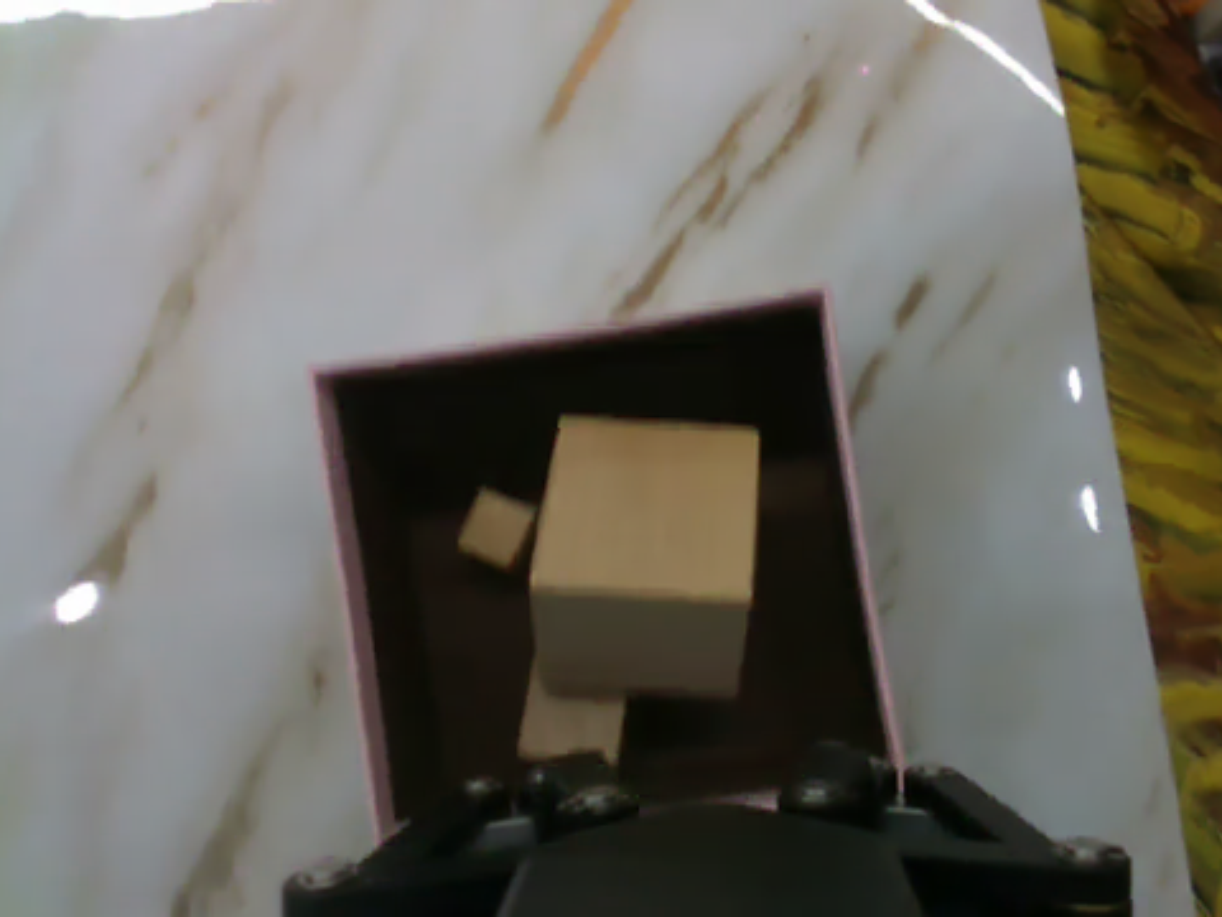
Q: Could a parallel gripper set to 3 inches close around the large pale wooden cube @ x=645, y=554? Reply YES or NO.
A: YES
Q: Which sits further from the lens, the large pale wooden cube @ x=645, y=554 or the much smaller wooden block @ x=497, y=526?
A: much smaller wooden block
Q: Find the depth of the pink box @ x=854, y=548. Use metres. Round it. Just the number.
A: 0.34
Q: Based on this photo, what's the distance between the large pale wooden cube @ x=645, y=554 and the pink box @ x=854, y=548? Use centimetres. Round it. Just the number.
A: 6
